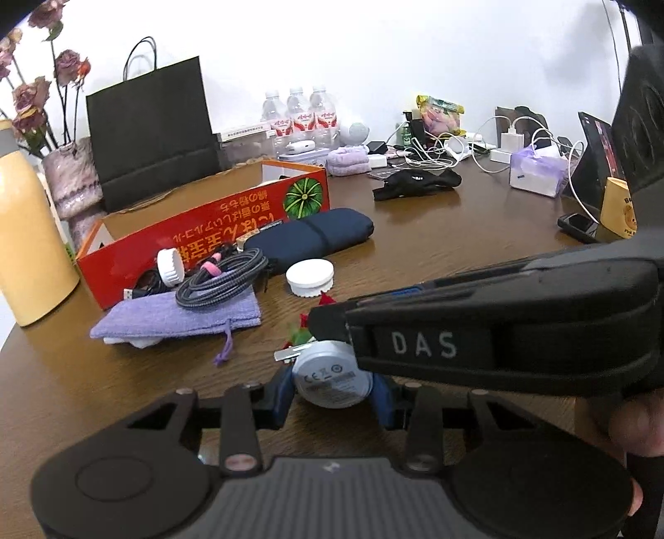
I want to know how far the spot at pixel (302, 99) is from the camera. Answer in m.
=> The depth is 0.629 m.
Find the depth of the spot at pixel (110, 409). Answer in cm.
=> It's 16.9 cm away.
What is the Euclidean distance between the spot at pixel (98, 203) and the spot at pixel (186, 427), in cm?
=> Estimated: 62.3 cm.
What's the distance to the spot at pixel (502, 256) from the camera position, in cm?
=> Depth: 28.0 cm.
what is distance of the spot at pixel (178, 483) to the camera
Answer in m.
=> The camera is 0.048 m from the spot at pixel (178, 483).
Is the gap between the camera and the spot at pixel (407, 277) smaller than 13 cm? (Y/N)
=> N
